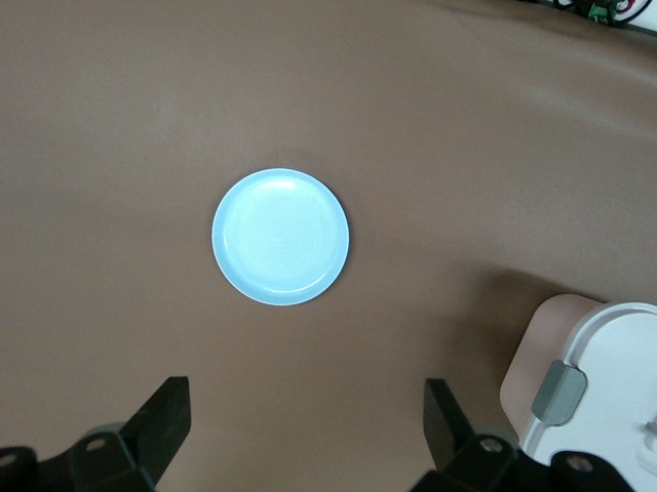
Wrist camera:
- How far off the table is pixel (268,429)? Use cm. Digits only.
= 0
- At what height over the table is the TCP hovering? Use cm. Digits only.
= 39
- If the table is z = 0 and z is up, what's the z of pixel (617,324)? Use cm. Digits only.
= 16
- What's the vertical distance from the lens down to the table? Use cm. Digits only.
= 55
